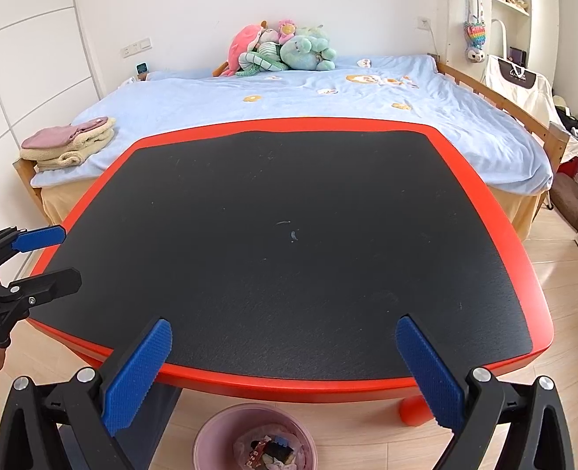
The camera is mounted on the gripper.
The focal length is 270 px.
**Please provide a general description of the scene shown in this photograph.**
The photograph shows a bedroom in which a low table with a dark top and a bright border stands in the foreground. Behind it is a wooden-framed bed with light blue bedding, and plush toys are gathered at its far side. Parts of black robotic grippers with blue pads are visible at the edges of the image.

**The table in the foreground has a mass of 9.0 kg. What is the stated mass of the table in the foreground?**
The stated mass of the table is 9.0 kg.

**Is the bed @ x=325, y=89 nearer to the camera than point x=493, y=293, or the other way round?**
Point x=493, y=293

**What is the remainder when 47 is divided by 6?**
Five

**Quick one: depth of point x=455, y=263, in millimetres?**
253 mm

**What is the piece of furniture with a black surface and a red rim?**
A table

